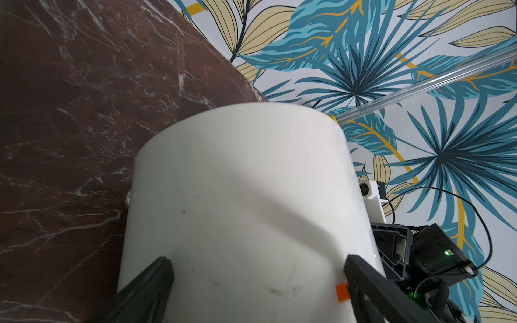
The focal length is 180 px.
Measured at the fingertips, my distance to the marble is 0.307 m.
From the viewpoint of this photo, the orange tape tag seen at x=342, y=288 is 0.093 m away.
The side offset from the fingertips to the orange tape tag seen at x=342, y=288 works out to 0.043 m right.
